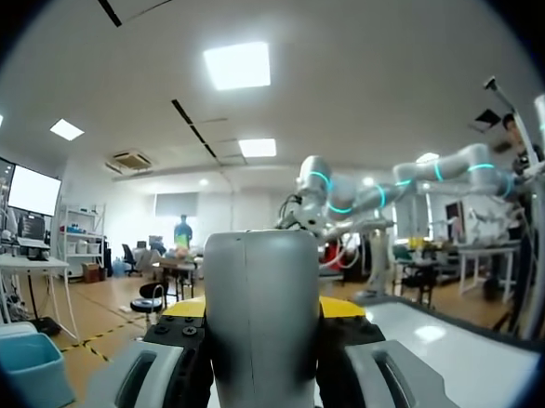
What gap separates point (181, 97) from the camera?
1.922 meters

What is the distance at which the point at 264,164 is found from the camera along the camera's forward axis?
4.011 m

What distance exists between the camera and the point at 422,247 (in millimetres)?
3378

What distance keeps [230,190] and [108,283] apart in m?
3.622

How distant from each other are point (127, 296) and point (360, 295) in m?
3.445

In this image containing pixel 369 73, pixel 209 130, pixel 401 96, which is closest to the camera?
pixel 369 73

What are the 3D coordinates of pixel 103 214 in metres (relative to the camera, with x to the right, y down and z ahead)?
(-3.922, 0.176, 3.340)

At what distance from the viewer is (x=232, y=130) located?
2.805 meters

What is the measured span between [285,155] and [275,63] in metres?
2.195

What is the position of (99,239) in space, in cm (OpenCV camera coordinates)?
(-387.1, 73.4, 311.0)

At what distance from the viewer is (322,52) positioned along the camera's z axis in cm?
141.3

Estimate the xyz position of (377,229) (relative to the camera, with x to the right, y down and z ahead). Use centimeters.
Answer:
(111.8, 25.6, 188.4)

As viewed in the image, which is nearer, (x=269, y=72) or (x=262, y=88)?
(x=269, y=72)

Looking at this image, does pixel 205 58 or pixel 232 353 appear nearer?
pixel 232 353

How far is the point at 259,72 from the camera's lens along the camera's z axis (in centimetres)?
162.8

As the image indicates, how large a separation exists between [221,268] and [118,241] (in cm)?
536.5

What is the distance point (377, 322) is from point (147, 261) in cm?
495.2

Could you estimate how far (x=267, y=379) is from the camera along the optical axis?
5.9 centimetres

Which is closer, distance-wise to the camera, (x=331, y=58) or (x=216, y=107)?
(x=331, y=58)

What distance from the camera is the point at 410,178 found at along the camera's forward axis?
64.0 cm

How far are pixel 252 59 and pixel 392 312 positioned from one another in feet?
6.646

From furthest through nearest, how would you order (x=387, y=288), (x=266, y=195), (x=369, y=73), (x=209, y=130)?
(x=266, y=195), (x=209, y=130), (x=387, y=288), (x=369, y=73)

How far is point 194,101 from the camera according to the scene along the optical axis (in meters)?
2.052
